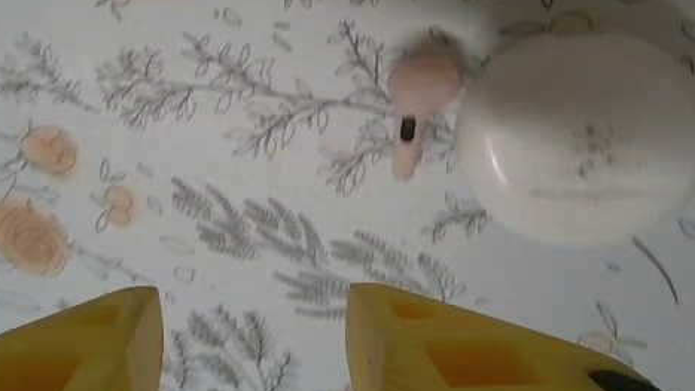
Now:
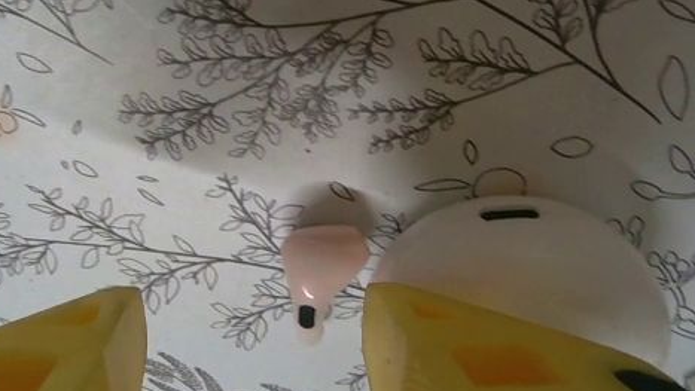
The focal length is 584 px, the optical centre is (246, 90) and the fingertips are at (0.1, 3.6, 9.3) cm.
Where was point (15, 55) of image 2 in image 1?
out of view
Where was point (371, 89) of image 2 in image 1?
out of view
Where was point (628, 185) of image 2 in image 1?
[679, 27]
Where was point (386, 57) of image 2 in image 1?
out of view
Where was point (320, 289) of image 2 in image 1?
[418, 112]
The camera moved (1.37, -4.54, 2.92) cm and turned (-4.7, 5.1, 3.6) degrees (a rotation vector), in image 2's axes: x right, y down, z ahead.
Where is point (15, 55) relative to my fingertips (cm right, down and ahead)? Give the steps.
In image 1: out of view, so can't triangulate
Depth ≈ 10.5 cm
Right of the camera = (x − centre x) × depth / focal length = (15 − 246) × 10.5 / 584 = -4.2 cm
Down from the camera = (y − centre y) × depth / focal length = (55 − 90) × 10.5 / 584 = -0.6 cm
Offset = (right, down, depth) − fingertips = (-4.2, -0.6, 10.5) − (0.1, 3.6, 9.3) = (-4.3, -4.2, 1.2) cm
Between the fingers? no
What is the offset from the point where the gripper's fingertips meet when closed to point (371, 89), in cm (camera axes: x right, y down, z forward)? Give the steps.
In image 1: out of view, so can't triangulate
Depth ≈ 9.8 cm
Right of the camera = (x − centre x) × depth / focal length = (371 − 246) × 9.8 / 584 = 2.1 cm
Down from the camera = (y − centre y) × depth / focal length = (89 − 90) × 9.8 / 584 = 0.0 cm
Offset = (right, down, depth) − fingertips = (2.1, 0.0, 9.8) − (0.1, 3.6, 9.3) = (2.0, -3.6, 0.5) cm
Between the fingers? no
